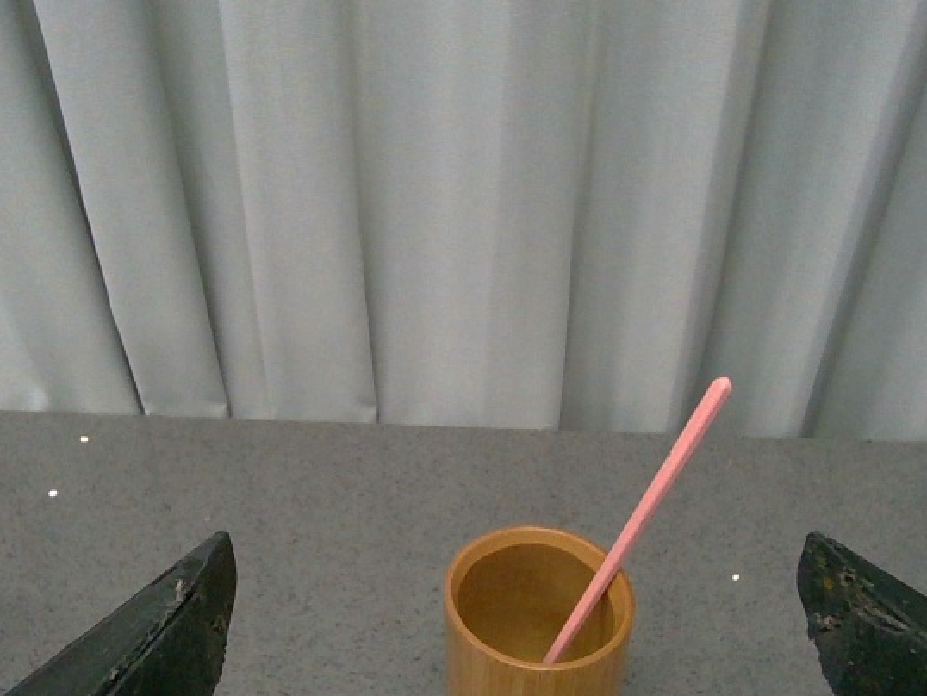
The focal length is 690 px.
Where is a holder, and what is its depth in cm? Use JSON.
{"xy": [536, 672], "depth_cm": 26.8}
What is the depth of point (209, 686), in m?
0.090
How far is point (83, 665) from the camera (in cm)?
7.2
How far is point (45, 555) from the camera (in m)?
0.491
